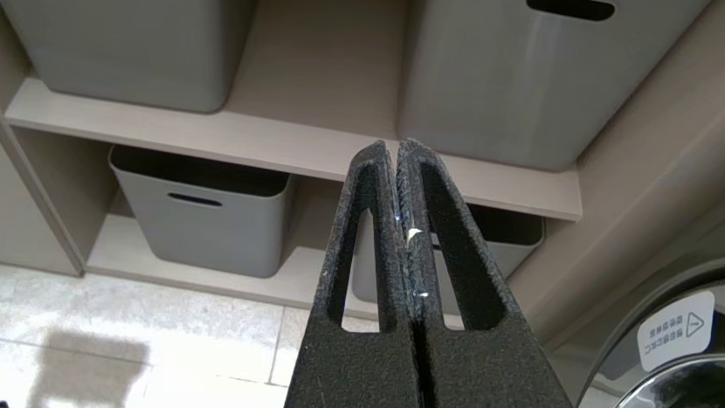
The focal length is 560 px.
Q1. what depth is the point at (x=715, y=163) at
A1. The camera sees the point at (x=715, y=163) at a depth of 500 mm.

Q2. how far away is the point at (x=604, y=75) from the camera in this shot
A2. The point at (x=604, y=75) has a depth from the camera of 565 mm.

Q3. In this image, is the point at (x=130, y=32) over 300 mm away from the camera?
A3. Yes

Q4. In the actual world, the point at (x=681, y=130) is how far from the point at (x=143, y=249)?
A4. As the crow flies, the point at (x=681, y=130) to the point at (x=143, y=249) is 880 mm.

